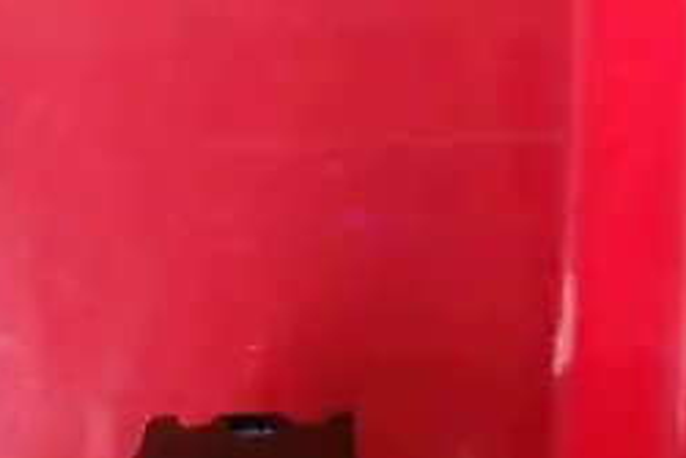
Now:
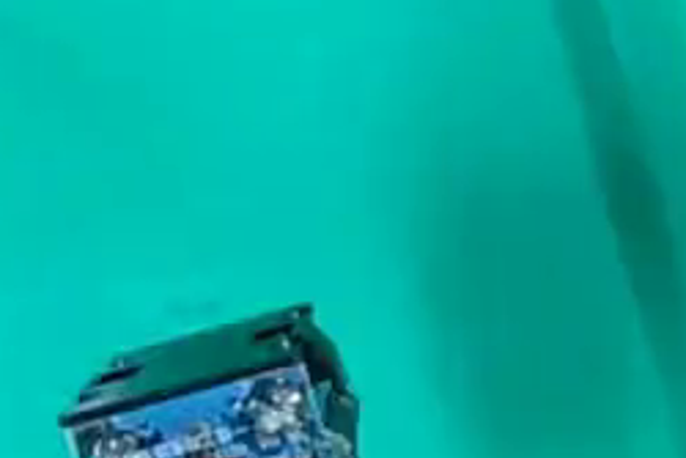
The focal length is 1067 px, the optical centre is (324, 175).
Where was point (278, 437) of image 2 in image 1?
moved
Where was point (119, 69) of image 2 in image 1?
out of view
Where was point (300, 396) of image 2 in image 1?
moved
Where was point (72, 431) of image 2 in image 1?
moved
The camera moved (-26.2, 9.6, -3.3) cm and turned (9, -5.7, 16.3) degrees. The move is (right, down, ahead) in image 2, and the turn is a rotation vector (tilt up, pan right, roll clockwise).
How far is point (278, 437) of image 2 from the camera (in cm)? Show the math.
In image 1: it moved, so can't triangulate
Depth ≈ 12.9 cm
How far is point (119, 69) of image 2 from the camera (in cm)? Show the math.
In image 1: out of view, so can't triangulate
Depth ≈ 25.6 cm
